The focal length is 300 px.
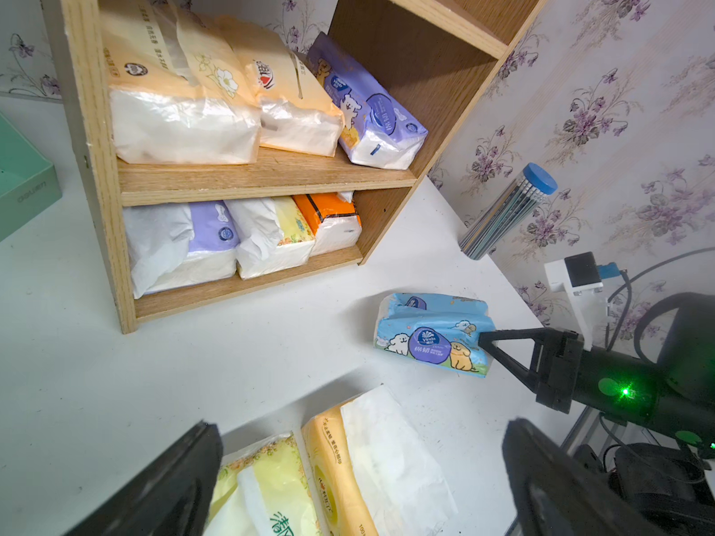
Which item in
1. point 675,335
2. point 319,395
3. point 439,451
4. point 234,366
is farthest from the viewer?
point 439,451

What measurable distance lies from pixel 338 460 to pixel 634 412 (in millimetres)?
264

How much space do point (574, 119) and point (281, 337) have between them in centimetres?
71.2

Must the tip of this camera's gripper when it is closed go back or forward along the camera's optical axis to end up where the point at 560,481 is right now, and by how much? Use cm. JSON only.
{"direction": "back", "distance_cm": 2.6}

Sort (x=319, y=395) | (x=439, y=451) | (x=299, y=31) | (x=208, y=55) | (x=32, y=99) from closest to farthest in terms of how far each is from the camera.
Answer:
1. (x=208, y=55)
2. (x=319, y=395)
3. (x=439, y=451)
4. (x=32, y=99)
5. (x=299, y=31)

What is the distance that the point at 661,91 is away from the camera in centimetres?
51.9

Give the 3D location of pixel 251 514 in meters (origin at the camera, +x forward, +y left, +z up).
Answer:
(0.220, 0.076, -0.166)

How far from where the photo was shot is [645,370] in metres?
0.261

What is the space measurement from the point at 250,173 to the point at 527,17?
0.907ft

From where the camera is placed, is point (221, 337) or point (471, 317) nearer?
point (221, 337)

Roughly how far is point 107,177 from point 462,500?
0.444m

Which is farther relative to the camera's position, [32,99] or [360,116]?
[32,99]

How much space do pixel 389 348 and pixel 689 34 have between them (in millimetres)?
699

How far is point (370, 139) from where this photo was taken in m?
0.303

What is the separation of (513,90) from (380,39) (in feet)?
1.606

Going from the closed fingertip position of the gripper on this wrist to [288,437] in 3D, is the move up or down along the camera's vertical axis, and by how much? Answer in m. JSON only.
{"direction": "down", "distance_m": 0.090}

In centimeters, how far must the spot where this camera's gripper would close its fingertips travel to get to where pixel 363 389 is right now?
30.0

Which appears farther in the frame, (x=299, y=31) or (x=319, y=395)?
(x=299, y=31)

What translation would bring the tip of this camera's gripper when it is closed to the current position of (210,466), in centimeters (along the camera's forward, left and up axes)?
(-0.5, 4.6, -0.6)

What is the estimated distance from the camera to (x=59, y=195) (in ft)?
1.137

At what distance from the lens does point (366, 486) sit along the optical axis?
0.267 m

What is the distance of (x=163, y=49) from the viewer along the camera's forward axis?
20.1cm

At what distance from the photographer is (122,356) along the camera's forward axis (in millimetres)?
291

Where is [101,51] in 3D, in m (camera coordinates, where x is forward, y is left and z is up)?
(0.133, 0.112, 0.089)

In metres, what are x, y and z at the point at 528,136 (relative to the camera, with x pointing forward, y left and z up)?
(0.692, -0.403, 0.290)

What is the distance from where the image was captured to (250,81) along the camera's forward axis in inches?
9.49

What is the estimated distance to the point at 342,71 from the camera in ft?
1.073
